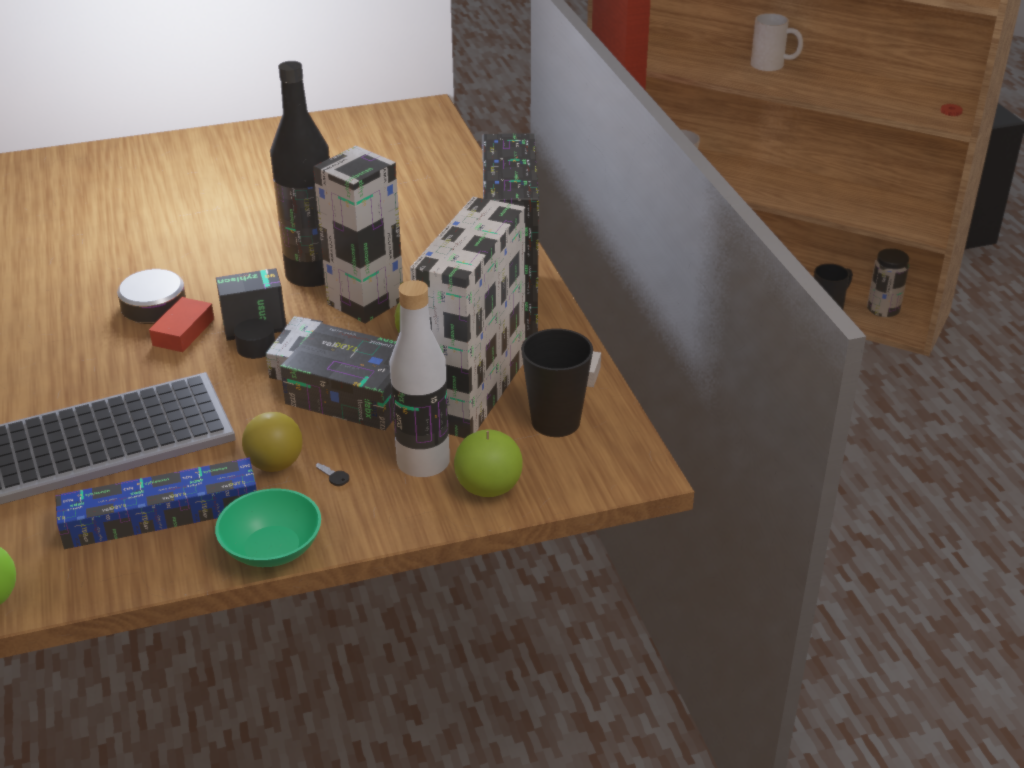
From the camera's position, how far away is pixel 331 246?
1.717 m

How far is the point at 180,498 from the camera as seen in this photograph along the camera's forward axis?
4.673ft

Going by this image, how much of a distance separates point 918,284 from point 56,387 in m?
2.044

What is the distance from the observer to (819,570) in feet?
5.301

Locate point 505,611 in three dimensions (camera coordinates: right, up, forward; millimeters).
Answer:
(-11, -390, 2317)

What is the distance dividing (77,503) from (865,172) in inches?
80.96

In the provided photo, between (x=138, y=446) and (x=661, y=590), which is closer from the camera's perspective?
(x=138, y=446)

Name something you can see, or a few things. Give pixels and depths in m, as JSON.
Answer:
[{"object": "box", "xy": [341, 376], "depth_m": 1.562}, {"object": "keyboard", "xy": [110, 436], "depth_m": 1.540}]

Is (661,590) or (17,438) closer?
(17,438)

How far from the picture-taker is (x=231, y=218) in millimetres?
1970

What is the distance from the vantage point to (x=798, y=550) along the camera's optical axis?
162.6cm

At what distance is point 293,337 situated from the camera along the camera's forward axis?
1659 millimetres

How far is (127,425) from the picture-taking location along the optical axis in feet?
5.106

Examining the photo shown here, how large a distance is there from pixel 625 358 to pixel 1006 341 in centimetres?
122.0

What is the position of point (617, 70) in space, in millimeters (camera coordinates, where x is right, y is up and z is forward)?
(153, 454, 1953)

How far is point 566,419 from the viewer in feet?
5.067

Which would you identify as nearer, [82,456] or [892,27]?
[82,456]

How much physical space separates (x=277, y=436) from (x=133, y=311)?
383mm
